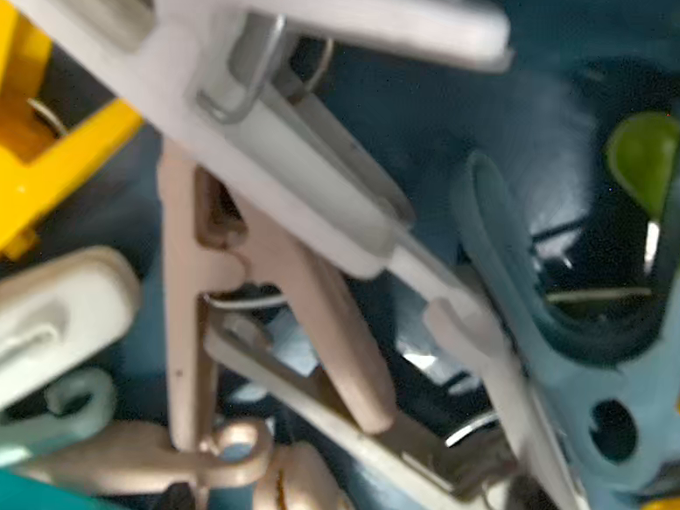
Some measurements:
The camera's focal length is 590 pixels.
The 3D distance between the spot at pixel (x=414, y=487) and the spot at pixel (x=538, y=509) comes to 2 cm.
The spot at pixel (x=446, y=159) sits 9 cm from the camera.
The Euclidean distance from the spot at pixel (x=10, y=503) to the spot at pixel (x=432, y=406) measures 7 cm.
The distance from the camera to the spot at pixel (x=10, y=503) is 9 cm.
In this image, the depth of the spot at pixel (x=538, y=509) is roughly 8 cm.
